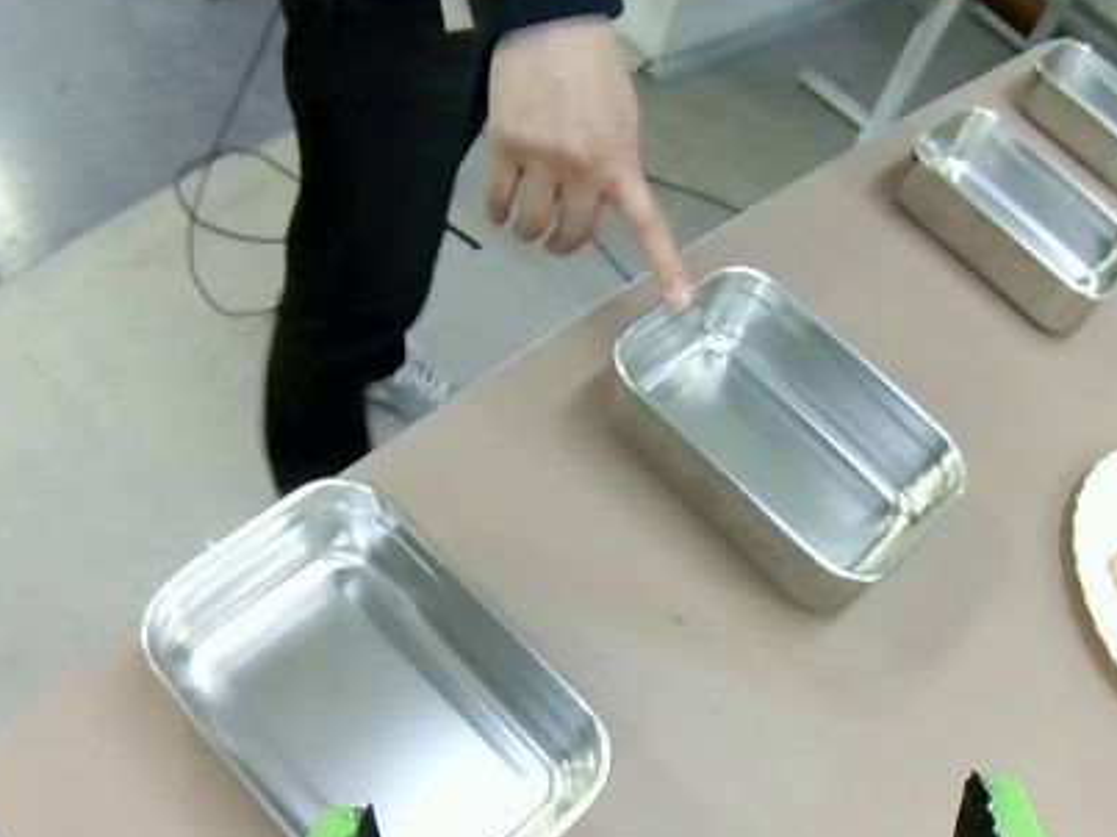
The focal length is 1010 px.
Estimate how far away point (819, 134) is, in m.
2.175
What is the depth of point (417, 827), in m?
0.431
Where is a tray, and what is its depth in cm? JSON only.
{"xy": [331, 655], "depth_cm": 45.9}
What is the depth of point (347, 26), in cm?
78.3
